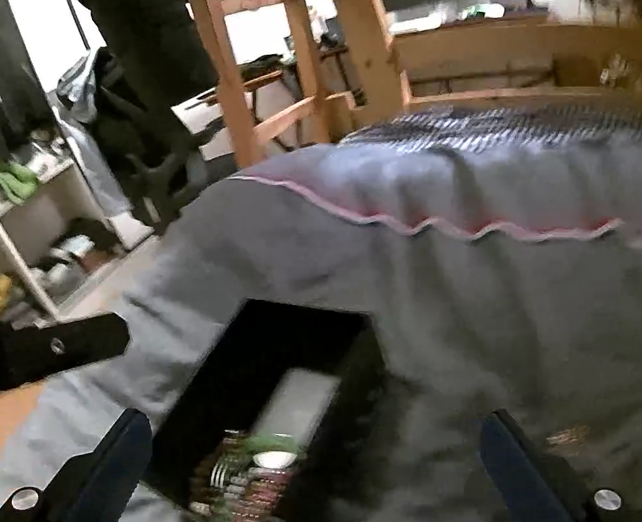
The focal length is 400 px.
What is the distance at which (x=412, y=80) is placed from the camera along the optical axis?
188.2cm

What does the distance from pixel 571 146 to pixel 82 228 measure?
236.4 centimetres

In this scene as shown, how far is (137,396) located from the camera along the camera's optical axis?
32.4 cm

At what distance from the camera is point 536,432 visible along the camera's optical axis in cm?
21.1

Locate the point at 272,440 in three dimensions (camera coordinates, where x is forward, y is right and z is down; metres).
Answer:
(0.272, -0.036, 0.130)

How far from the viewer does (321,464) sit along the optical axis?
0.218 meters

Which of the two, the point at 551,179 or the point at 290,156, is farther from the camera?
the point at 290,156

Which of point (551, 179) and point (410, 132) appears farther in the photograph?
point (410, 132)

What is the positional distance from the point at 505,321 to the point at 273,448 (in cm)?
19.8

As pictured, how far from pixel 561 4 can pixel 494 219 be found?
1.672 meters

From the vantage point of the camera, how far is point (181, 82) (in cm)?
50.4

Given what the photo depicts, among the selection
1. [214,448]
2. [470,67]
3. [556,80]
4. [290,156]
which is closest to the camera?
[214,448]

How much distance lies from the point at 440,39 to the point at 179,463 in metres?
0.813

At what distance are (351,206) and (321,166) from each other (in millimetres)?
75

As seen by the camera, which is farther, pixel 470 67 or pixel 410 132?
pixel 470 67

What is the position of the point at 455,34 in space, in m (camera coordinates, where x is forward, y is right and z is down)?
(0.674, 0.261, -0.450)

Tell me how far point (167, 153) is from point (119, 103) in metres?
0.269

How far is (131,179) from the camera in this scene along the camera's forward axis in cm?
135.6

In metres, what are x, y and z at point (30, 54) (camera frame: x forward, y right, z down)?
(1.484, -1.482, -1.124)

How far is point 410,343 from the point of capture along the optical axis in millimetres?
305

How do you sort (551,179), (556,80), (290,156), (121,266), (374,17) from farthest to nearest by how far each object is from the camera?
(121,266)
(556,80)
(374,17)
(290,156)
(551,179)

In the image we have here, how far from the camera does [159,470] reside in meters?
0.241

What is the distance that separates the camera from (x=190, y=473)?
26.2 centimetres
